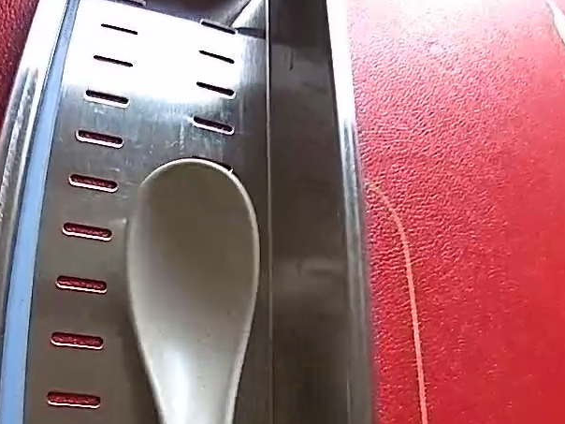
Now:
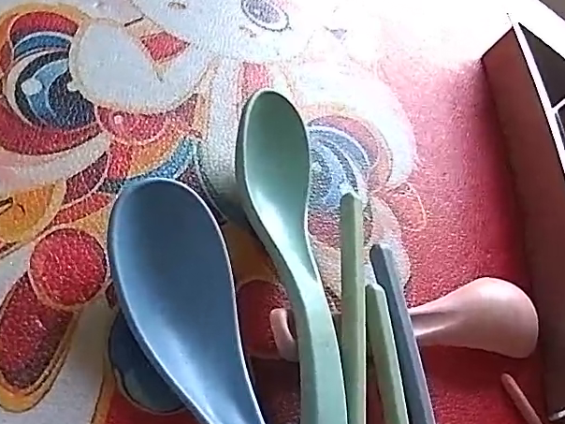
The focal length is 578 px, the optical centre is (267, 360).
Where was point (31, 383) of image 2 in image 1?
out of view
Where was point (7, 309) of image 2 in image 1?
out of view
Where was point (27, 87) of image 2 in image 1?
out of view
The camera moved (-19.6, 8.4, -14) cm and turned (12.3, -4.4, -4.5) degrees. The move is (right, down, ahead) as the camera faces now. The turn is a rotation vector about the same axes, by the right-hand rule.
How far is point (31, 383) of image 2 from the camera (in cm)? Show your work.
Match in image 1: out of view, so can't triangulate
Depth: about 14.7 cm
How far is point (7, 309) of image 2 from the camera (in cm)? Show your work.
Match in image 1: out of view, so can't triangulate
Depth: about 15.1 cm
